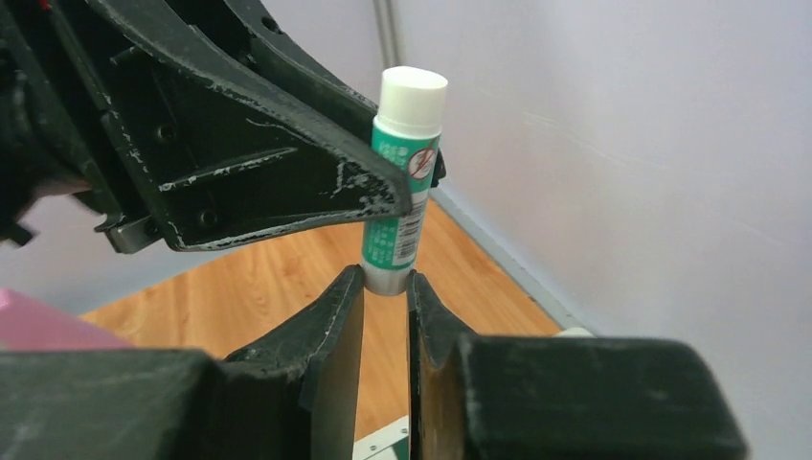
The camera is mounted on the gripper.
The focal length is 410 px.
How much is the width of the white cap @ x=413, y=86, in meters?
0.017 m

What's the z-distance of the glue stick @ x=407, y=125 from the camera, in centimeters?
10.9 cm

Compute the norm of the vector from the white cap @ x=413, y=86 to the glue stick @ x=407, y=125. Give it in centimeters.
1.0 cm

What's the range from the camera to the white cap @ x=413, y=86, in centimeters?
10.4 cm

